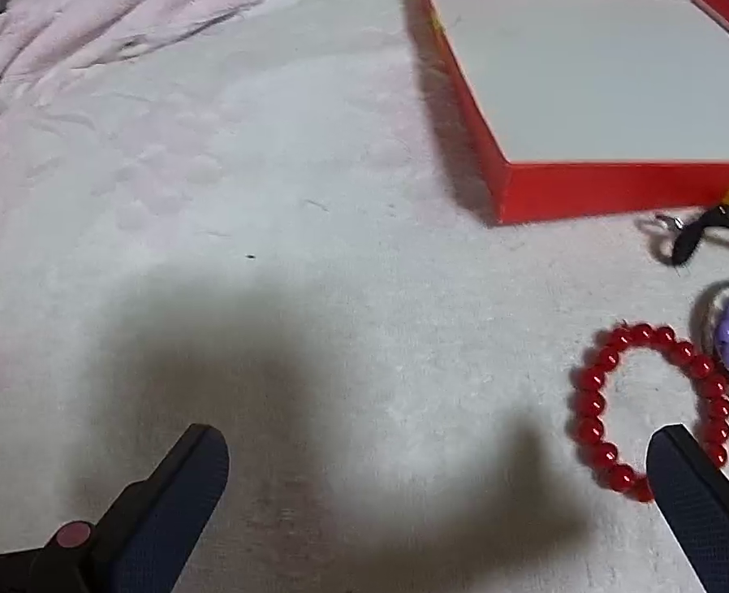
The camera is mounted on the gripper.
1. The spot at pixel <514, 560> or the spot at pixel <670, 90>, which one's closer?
the spot at pixel <514, 560>
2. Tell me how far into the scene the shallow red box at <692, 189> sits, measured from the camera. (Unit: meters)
0.179 meters
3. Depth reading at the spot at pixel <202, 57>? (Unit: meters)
0.350 meters
